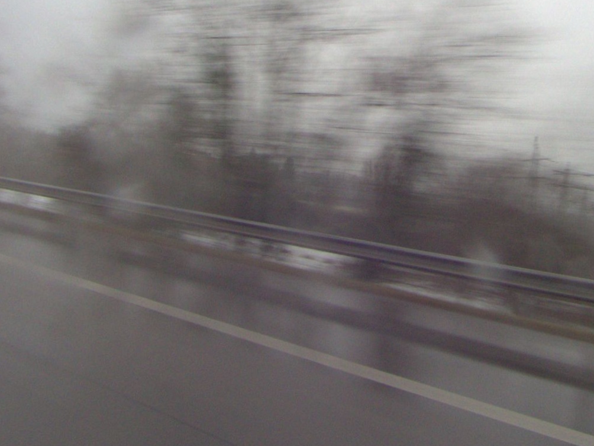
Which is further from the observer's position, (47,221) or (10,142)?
(10,142)

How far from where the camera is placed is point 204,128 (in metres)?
17.0

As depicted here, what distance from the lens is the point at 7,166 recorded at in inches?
1186

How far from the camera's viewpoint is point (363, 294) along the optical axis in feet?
31.0

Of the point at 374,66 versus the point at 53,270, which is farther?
the point at 374,66

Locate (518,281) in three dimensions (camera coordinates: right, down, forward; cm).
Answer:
(333, 85, 851)

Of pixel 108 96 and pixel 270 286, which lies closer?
pixel 270 286

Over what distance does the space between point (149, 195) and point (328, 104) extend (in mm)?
6664

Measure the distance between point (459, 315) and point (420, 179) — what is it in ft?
20.5

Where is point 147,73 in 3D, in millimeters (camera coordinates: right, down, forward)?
(-4880, -4768, 19697)

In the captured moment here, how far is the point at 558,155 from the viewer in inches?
479

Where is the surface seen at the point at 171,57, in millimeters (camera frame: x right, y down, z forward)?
(-3628, -4687, 17427)

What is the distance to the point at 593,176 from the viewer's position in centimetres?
1147

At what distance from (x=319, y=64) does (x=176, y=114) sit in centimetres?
630

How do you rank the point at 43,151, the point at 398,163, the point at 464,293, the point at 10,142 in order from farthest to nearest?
the point at 43,151 → the point at 10,142 → the point at 398,163 → the point at 464,293

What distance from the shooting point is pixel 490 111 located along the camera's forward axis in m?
15.4

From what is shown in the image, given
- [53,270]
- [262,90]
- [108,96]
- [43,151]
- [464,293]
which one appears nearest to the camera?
[53,270]

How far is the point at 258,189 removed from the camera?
58.5 ft

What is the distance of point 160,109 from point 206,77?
8.11ft

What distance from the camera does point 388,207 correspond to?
14.3 metres

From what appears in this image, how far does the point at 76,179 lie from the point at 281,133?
8.35 metres

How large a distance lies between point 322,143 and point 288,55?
16.1 feet

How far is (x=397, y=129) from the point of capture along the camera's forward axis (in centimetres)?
1449
